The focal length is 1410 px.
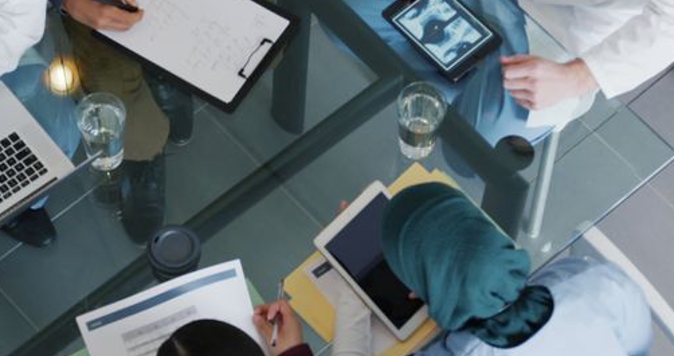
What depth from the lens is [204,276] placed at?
2267 mm

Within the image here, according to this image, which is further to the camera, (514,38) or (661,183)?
(661,183)

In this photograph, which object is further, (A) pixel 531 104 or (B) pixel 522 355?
(A) pixel 531 104

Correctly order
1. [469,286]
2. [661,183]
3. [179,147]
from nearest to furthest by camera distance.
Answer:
1. [469,286]
2. [179,147]
3. [661,183]

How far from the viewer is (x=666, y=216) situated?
10.8 ft

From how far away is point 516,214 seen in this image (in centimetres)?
244

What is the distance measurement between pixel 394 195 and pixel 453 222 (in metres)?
0.24

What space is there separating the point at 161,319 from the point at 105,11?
0.57 meters

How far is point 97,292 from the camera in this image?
236 cm

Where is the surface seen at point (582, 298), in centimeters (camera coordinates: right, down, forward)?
(37, 18, 214)

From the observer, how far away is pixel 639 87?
341 cm

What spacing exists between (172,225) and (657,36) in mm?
961

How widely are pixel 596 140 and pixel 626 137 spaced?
0.17 ft

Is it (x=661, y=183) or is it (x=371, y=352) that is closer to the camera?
(x=371, y=352)

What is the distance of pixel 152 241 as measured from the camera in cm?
228

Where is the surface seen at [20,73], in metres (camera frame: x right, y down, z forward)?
(-0.55, -0.18, 2.45)

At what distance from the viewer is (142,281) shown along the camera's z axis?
7.77 ft

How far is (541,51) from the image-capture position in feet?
8.49

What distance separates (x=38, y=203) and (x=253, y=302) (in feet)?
1.30

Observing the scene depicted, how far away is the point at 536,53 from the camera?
2589mm

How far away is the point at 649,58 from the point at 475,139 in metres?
0.38

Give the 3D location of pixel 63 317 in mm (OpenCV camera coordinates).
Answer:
(-454, 232, 2333)

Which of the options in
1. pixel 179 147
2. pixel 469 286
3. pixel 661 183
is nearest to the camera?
pixel 469 286
